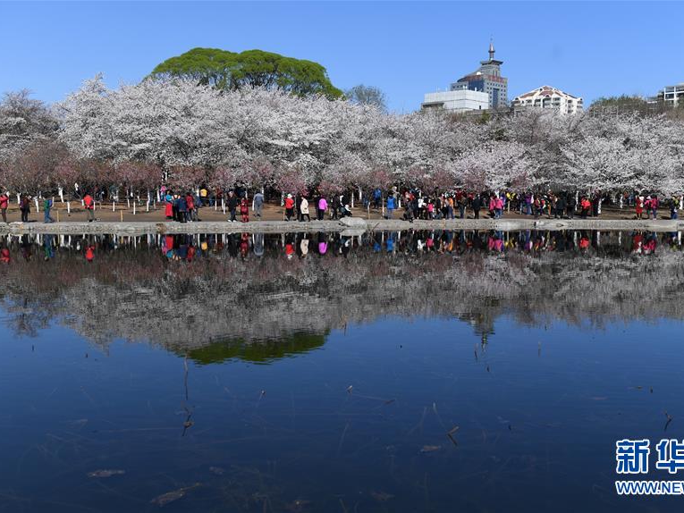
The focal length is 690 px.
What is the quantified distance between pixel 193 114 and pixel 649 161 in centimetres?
3469

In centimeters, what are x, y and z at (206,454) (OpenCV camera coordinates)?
(-156, 229, 798)

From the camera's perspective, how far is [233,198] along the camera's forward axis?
3946 centimetres

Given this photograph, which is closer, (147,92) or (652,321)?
(652,321)

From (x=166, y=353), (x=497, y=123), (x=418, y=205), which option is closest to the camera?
(x=166, y=353)

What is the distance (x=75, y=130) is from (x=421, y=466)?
53.4 metres

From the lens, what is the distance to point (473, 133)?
6840 centimetres

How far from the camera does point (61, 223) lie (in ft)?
120

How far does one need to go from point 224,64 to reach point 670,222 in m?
50.8

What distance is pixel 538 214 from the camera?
52.5m

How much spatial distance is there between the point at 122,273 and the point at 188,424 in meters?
13.3

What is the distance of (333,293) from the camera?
18.3 metres

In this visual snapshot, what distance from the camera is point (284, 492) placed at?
23.3 feet

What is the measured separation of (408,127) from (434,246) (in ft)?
114

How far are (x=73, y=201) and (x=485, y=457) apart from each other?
5261 cm

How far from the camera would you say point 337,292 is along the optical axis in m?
18.5

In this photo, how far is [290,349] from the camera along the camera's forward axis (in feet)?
41.6

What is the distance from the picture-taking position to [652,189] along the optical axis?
5181 cm

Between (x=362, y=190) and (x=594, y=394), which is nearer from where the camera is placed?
(x=594, y=394)

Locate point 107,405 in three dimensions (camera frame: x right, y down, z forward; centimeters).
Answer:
(-326, 207, 964)

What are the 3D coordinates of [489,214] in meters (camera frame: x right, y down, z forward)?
(10.68, -3.01, 49.66)

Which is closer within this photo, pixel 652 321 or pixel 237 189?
pixel 652 321

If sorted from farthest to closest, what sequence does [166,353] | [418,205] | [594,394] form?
[418,205] > [166,353] > [594,394]
